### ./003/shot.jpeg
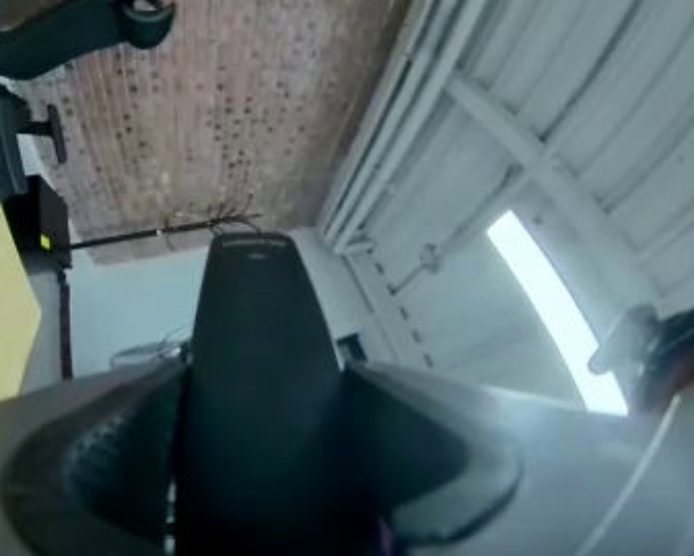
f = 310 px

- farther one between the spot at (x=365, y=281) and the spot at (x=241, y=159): The spot at (x=365, y=281).
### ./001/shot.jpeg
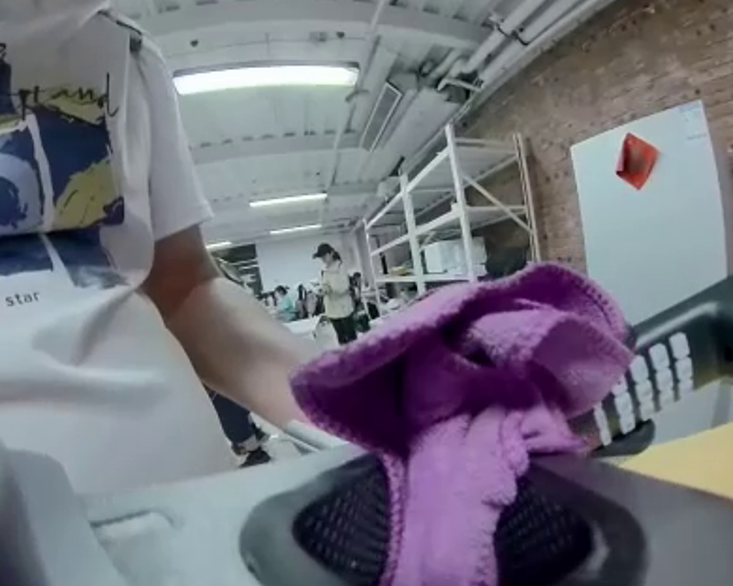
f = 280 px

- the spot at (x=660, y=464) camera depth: 25 centimeters.
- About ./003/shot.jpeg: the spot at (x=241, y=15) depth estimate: 101 centimeters.
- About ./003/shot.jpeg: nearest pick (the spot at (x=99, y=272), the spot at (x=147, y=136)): The spot at (x=147, y=136).
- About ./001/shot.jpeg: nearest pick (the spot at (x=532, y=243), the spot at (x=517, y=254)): The spot at (x=517, y=254).
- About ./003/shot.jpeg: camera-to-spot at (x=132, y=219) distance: 183 centimeters.
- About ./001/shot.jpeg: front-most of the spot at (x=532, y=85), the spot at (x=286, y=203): The spot at (x=532, y=85).
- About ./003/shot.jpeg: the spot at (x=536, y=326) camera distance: 186 centimeters.
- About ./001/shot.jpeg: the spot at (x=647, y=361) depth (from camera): 8 centimeters.
